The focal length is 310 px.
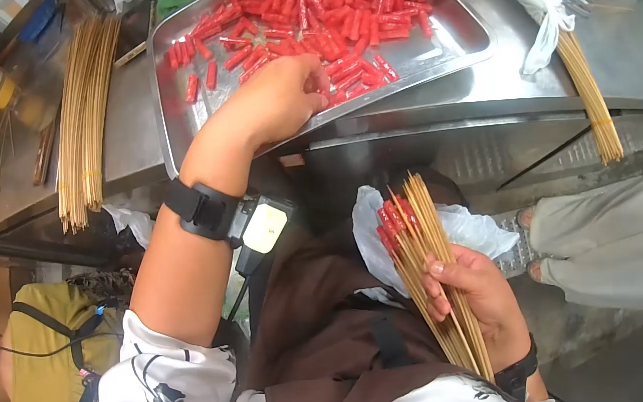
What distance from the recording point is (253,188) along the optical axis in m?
0.57

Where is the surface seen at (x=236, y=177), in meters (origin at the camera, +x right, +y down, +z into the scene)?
(-0.063, -0.018, 0.222)

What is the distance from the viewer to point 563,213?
0.80 metres

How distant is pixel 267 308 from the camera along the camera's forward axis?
0.44 meters

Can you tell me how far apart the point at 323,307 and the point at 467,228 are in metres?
0.23

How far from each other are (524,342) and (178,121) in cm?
46.7

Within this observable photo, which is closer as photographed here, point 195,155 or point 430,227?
point 195,155

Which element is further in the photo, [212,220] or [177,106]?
[177,106]

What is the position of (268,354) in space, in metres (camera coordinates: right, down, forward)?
(-0.078, 0.214, 0.390)

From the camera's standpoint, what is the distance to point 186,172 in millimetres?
219

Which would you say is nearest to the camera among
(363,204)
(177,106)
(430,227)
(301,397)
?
(301,397)

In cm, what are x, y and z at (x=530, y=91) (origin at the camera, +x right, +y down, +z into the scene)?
(25.9, -14.1, 30.4)

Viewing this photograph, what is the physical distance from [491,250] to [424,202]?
0.17 meters

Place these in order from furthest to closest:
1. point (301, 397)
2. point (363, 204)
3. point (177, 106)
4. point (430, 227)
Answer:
point (363, 204) → point (177, 106) → point (430, 227) → point (301, 397)

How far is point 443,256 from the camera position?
29.4 cm

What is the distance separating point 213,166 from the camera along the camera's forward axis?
0.700 feet

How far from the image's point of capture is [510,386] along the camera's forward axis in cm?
22.3

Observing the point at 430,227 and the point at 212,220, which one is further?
the point at 430,227

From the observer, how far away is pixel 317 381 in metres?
0.24

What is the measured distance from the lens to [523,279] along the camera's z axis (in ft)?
3.12

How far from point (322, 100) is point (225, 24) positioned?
0.22 m

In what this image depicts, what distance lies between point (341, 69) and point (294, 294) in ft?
1.01

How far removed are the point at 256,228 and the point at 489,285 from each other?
222 millimetres
